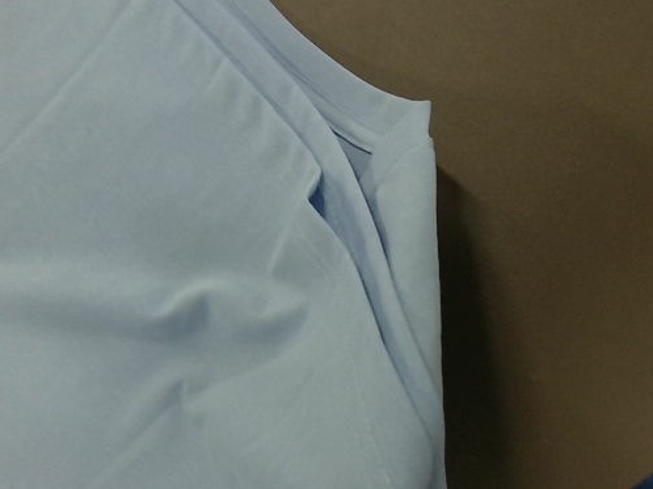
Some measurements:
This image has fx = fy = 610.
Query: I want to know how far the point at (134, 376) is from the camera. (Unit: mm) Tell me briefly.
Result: About 301 mm from the camera.
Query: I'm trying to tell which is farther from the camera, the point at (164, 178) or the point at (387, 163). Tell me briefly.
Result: The point at (164, 178) is deeper.
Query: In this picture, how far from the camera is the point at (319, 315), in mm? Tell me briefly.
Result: Somewhere near 263 mm.
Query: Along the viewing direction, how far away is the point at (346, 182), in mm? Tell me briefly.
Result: Its depth is about 267 mm.
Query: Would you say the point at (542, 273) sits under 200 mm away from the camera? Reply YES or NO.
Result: NO
